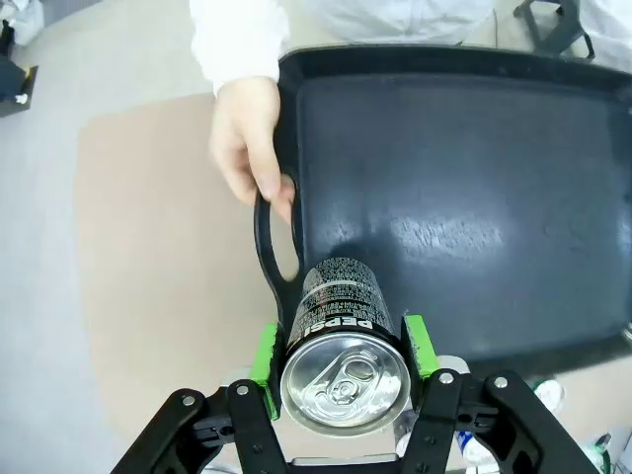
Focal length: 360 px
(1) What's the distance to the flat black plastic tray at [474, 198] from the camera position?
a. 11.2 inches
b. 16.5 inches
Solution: a.
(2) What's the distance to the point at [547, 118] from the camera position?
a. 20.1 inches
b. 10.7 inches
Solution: b.
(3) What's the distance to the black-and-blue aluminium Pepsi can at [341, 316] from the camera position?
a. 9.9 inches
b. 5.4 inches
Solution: b.
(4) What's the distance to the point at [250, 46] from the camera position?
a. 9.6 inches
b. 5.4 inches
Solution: a.
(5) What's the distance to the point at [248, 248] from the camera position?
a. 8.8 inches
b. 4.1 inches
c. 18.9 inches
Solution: c.
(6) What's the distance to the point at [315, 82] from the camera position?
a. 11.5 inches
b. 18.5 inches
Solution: a.
